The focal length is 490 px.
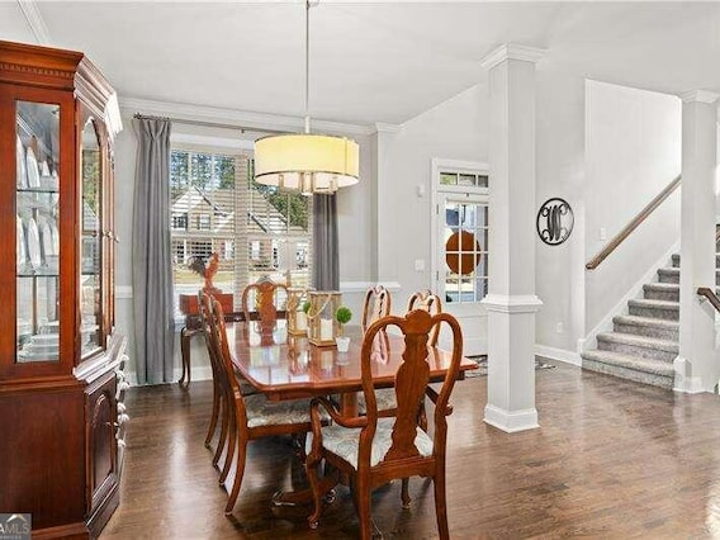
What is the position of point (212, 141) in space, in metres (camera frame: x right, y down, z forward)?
(-1.52, -1.33, 5.02)

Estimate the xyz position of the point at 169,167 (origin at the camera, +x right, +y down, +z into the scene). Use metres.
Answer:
(-1.84, -0.98, 4.69)

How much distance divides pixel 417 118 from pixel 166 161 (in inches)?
113

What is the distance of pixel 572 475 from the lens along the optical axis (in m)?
2.77

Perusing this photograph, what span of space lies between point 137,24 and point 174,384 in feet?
10.3

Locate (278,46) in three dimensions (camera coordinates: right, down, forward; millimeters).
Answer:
(-582, -1592, 3468)

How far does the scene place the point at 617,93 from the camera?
6.00 m

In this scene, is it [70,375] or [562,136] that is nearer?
[70,375]

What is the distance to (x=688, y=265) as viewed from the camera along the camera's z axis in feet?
15.2

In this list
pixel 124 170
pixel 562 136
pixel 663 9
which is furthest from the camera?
pixel 562 136

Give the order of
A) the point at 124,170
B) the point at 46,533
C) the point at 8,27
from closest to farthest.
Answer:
1. the point at 46,533
2. the point at 8,27
3. the point at 124,170

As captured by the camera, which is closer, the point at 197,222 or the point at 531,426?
the point at 531,426

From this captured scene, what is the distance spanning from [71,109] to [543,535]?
2.79m

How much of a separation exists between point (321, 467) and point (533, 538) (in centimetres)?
122

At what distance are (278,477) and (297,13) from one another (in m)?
2.77

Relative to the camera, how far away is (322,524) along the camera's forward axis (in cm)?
226

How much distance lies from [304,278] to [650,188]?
4.58m

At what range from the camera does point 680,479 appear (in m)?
2.72

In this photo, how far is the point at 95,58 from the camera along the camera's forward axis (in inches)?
144

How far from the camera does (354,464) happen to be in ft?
6.58

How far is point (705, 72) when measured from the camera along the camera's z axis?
4.08m

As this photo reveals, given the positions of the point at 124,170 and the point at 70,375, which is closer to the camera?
the point at 70,375

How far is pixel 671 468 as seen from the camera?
2.87 m
